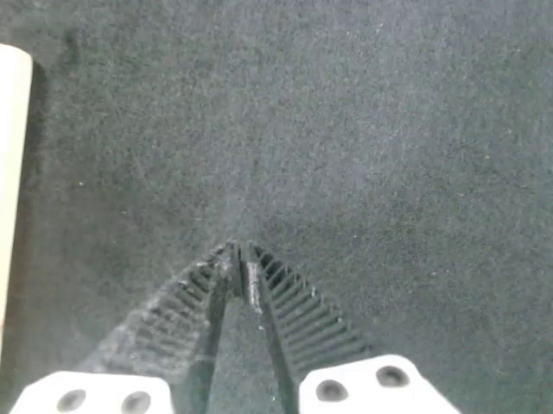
Q: Give me the depth of point (x=284, y=275). Use cm. Answer in JSON.
A: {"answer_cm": 11.1}
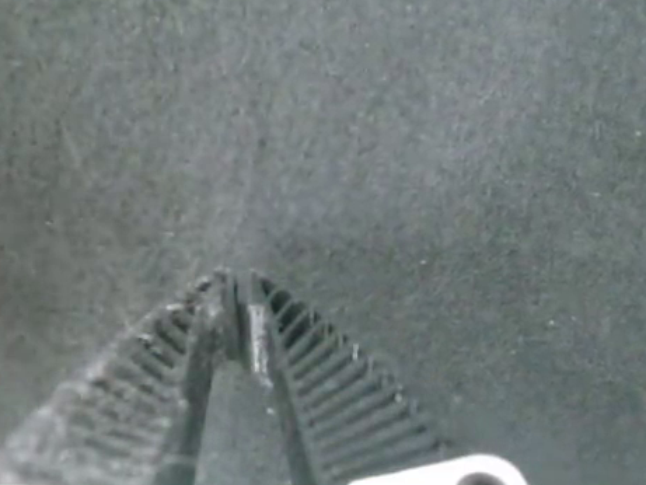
Q: Give me the depth of point (x=95, y=240). Use cm. Answer in JSON.
A: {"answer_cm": 13.4}
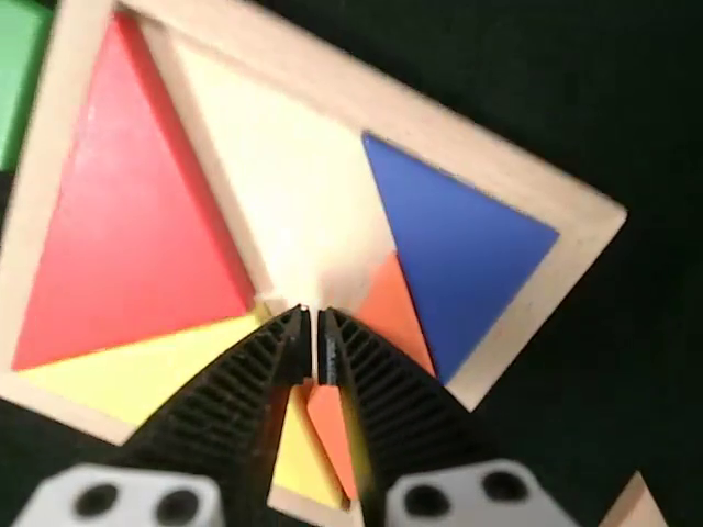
Q: Give me the depth of point (x=379, y=438). Use cm. Answer in JSON.
A: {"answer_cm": 8.8}
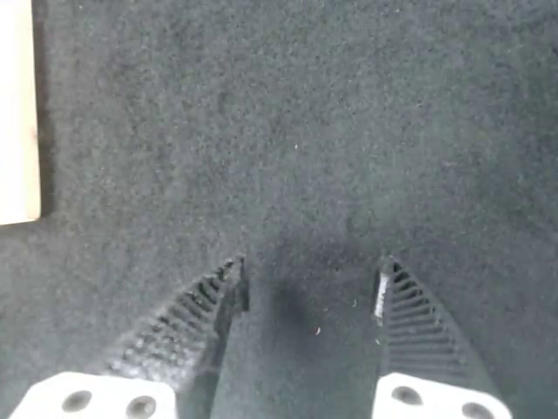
Q: Give me the depth of point (x=457, y=294). Use cm. Answer in JSON.
A: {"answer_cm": 13.8}
